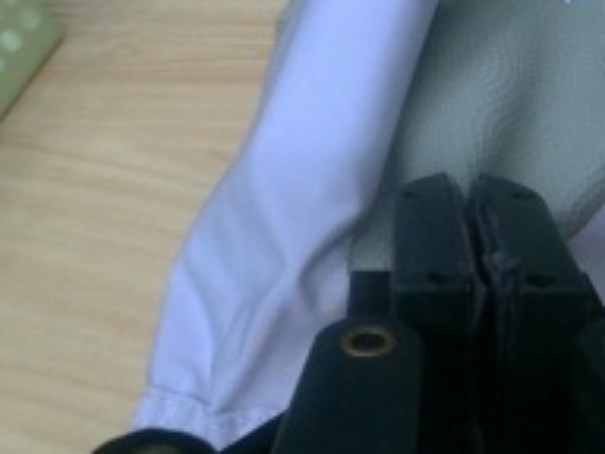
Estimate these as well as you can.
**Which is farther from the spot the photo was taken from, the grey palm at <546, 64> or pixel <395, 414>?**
the grey palm at <546, 64>

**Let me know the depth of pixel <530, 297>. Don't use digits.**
three inches

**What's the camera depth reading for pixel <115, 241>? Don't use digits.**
eleven inches

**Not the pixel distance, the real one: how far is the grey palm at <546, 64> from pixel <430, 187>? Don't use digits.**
two inches

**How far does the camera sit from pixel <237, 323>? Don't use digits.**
five inches

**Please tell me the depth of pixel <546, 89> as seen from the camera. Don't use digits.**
five inches

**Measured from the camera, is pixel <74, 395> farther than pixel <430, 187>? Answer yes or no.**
yes

